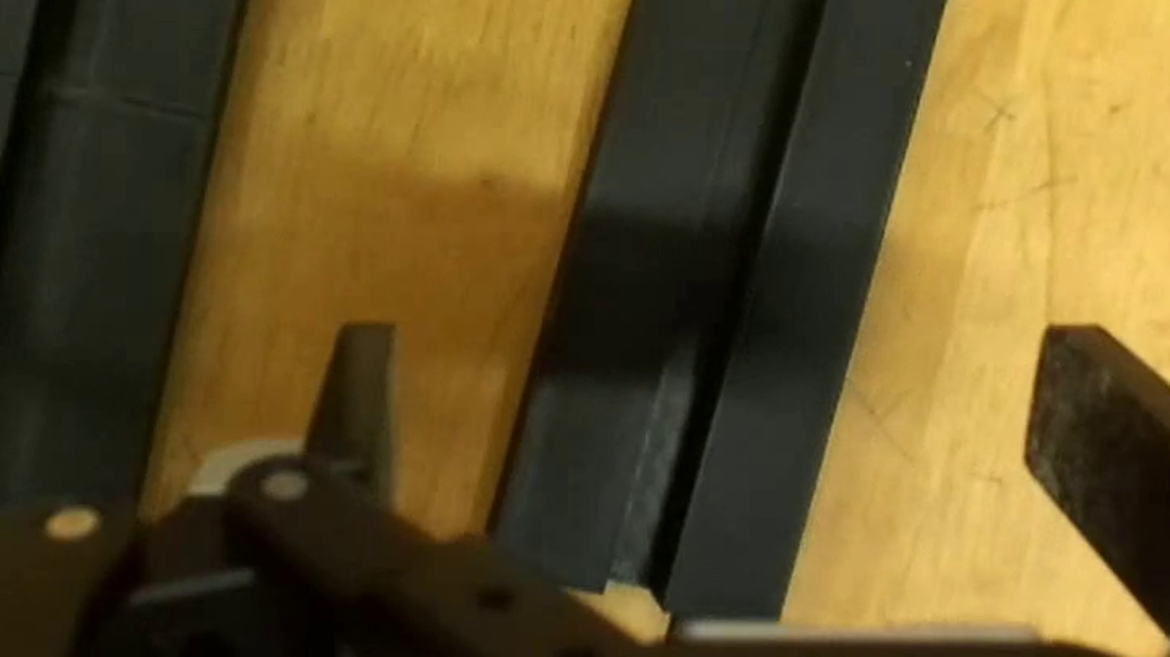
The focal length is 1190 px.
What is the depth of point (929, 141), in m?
0.268
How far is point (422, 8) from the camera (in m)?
0.257
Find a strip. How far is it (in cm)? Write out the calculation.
Location: (753, 466)
Opposite edges: (753, 259), (868, 291)
Size in pixels = √((868 - 753)² + (291 - 259)²) = 119 px
Physical size ≈ 2.6 cm
Depth = focal length × physical size / size in pixels = 1190 × 2.6 / 119 = 26.0 cm
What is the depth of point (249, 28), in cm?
25.3
